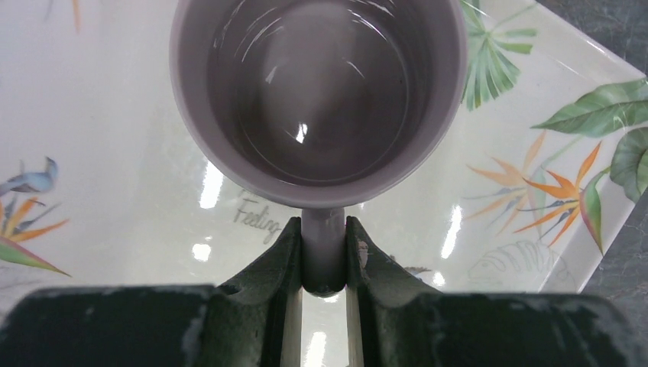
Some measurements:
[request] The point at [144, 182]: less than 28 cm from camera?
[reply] yes
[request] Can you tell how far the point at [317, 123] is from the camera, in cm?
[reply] 14
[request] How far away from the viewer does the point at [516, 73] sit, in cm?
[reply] 20
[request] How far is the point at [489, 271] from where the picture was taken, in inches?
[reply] 9
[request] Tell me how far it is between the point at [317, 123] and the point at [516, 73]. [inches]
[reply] 5
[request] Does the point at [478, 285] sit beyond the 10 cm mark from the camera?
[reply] yes
